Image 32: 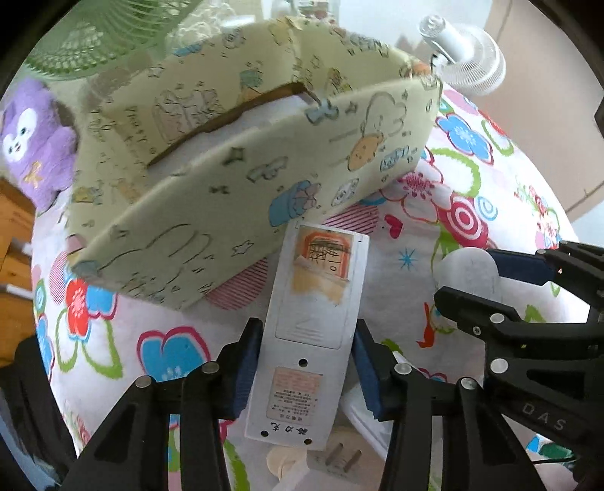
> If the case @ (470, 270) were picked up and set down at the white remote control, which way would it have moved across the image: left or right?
left
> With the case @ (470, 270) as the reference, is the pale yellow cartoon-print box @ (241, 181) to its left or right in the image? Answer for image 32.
left
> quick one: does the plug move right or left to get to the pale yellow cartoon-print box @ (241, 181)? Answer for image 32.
left
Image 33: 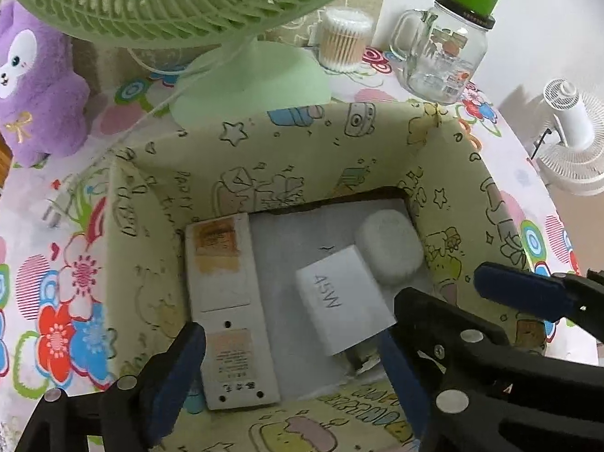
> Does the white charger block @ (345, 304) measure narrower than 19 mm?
No
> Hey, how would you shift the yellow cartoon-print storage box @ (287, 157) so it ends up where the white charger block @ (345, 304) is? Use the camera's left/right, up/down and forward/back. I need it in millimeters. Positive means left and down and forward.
(-34, 82, 13)
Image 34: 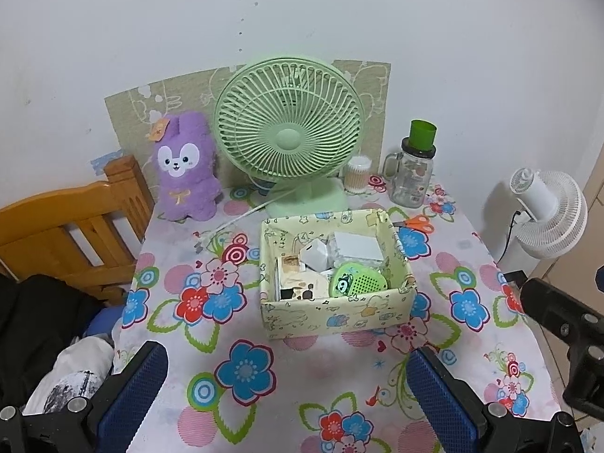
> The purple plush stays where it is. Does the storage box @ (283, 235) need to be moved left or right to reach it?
left
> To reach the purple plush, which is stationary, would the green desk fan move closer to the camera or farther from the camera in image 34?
farther
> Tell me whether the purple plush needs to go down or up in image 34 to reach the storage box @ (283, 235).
down
